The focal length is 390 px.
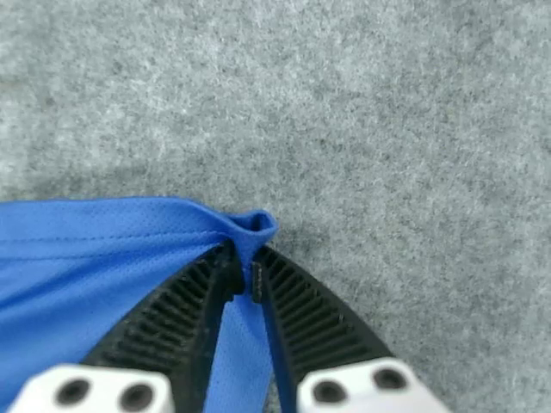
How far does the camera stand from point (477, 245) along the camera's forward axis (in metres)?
0.153

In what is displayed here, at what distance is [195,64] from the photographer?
135 millimetres

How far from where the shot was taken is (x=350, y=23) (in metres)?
0.140

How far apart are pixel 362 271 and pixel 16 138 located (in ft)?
0.423

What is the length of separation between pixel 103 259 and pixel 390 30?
0.420ft

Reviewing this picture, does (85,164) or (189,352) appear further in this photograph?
(85,164)

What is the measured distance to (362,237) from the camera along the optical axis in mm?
147

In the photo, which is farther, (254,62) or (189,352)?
(254,62)

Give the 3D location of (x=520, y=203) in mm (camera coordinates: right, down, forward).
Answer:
(98, 1, 154)

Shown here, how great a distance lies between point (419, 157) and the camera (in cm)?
14.7

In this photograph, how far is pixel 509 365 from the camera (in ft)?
0.517

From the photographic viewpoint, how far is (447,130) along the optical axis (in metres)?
0.148

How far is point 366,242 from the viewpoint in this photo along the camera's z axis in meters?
0.147

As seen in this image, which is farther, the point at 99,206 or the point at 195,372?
the point at 99,206

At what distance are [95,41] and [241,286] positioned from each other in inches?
3.72

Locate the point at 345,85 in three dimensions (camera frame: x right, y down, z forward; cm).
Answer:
(2.7, -4.2, 14.2)

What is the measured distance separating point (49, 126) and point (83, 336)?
2.82 inches

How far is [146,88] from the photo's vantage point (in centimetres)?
13.4

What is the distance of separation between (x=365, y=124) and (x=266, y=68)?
1.62 inches

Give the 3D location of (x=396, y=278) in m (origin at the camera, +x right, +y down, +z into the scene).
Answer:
(0.048, 0.029, 0.150)

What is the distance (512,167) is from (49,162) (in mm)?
169
